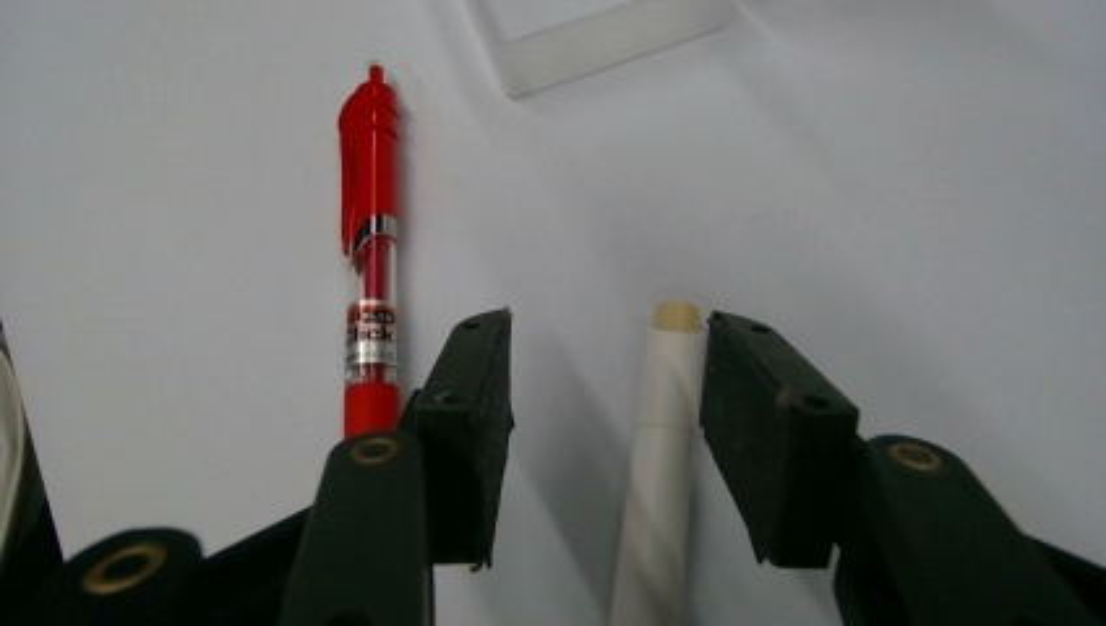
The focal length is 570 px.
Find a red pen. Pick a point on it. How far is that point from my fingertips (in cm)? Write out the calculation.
Where the fingertips would meet: pixel (597, 345), depth ≈ 11.2 cm
Red pen: pixel (371, 113), depth ≈ 15.2 cm
Ahead = object depth - fingertip depth = 15.2 - 11.2 = 4.0 cm
Right of the fingertips ≈ -5.7 cm
Down from the fingertips ≈ -6.0 cm
Straight-line distance = √(ahead² + right² + down²) = √(4.0² + (-5.7)² + (-6.0)²) = 9.2 cm
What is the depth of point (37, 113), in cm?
17.5
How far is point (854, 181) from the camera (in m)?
0.144
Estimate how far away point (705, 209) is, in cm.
14.4
